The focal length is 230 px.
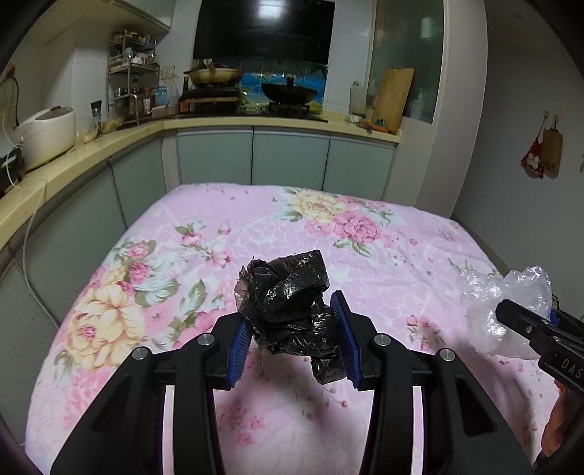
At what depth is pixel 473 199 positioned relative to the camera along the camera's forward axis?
5.652 feet

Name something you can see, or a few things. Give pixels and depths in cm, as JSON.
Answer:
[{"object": "black bag wad", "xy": [288, 303], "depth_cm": 10.2}]

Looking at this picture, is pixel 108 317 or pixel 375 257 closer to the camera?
pixel 108 317

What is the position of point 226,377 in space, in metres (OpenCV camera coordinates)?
(-0.021, 0.043, 0.060)

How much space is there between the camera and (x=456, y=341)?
0.608 ft

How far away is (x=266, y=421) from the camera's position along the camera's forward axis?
12.5 centimetres

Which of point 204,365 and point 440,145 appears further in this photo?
point 440,145

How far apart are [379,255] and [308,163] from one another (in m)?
0.84

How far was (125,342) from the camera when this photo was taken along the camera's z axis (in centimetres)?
15.1

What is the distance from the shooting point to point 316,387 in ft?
0.50

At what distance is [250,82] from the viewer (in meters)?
1.18

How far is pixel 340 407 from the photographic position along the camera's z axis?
0.14m

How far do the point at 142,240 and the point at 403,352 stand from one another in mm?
310

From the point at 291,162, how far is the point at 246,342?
1.02 metres

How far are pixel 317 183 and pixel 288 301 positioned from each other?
3.509 ft

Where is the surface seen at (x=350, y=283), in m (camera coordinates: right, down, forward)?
(0.068, 0.047, 0.250)

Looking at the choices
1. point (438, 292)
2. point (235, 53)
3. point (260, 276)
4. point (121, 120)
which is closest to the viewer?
point (260, 276)

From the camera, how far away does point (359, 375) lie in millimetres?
61
